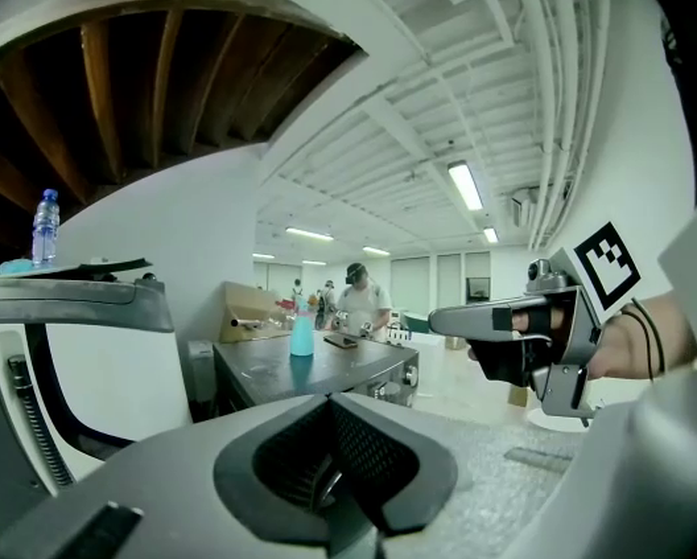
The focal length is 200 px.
**Question:** Is pixel column 166, row 409 at a shallower depth than pixel column 324, row 143? True or false?
**Answer:** True.

**Question:** So how far away from us is pixel column 229, row 152 in this picture, in feet? No need to be exact. Answer in a sentence.
**Answer:** It's roughly 5 feet from the lens.

**Question:** What is the distance between the camera and pixel column 359, row 192, in feet? No need to be exact. Tell me briefly.
**Answer:** Depth: 10 feet.

**Question:** Can you tell how far pixel column 279, row 338 is from the camera, in feet? No need to be exact. Answer in a sentence.
**Answer:** I'd estimate 3 feet.

